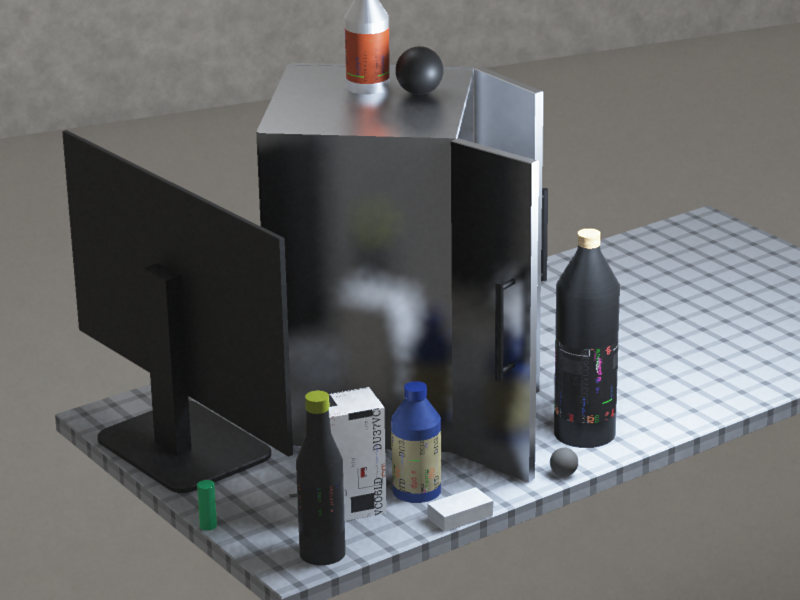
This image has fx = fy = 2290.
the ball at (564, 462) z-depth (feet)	10.3
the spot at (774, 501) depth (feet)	14.8
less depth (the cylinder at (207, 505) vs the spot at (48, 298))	cylinder at (207, 505)
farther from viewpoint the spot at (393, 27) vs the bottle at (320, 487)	spot at (393, 27)
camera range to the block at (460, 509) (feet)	10.0
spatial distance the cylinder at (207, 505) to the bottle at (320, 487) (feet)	0.6
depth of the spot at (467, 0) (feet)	22.0
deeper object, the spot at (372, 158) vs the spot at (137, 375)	spot at (137, 375)
